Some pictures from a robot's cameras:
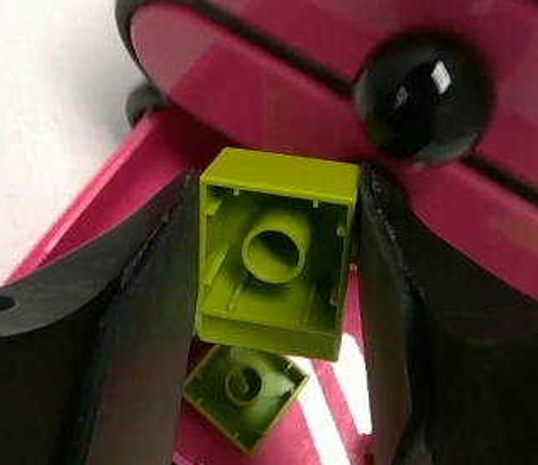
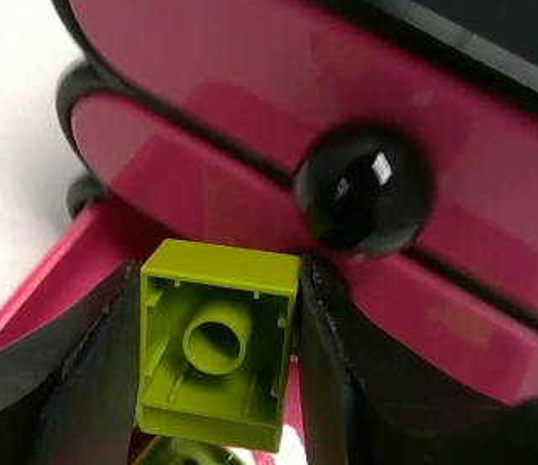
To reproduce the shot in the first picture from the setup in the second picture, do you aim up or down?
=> Down.
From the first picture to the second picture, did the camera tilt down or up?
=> Up.
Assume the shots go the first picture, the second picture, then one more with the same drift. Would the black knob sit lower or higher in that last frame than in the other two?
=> Lower.
